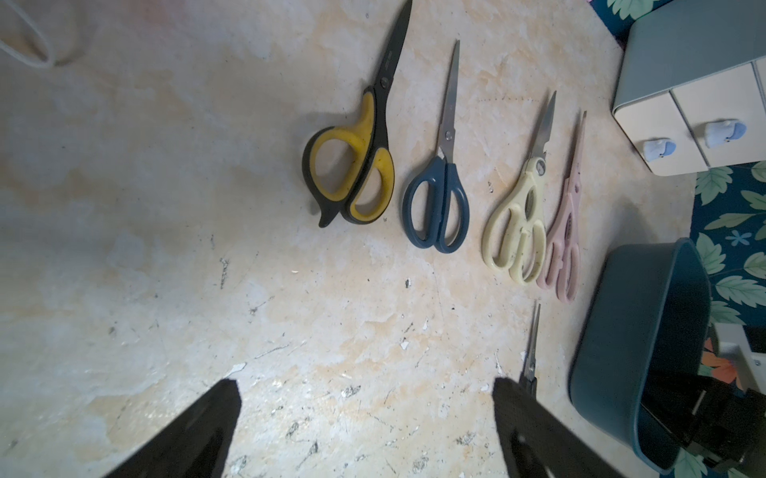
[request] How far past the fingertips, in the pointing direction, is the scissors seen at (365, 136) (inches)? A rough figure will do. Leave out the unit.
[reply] 5
